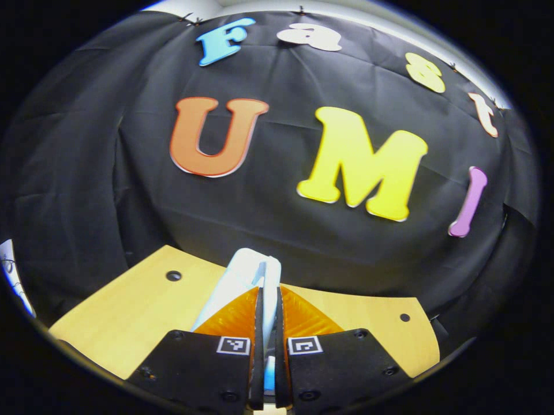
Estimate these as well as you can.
### Identify the one closer to the camera: the surface at column 408, row 158 or the wooden table at column 135, row 311.
the wooden table at column 135, row 311

### Identify the one closer to the camera: the surface at column 314, row 169 or the surface at column 314, row 278.
the surface at column 314, row 169

### Identify the one closer to the camera: the surface at column 240, row 320 or the surface at column 270, row 217.
the surface at column 240, row 320

### depth of the surface at column 149, row 165
approximately 19.9 in

### Is the camera more than 50 in away from the surface at column 147, row 259? (yes/no)
no

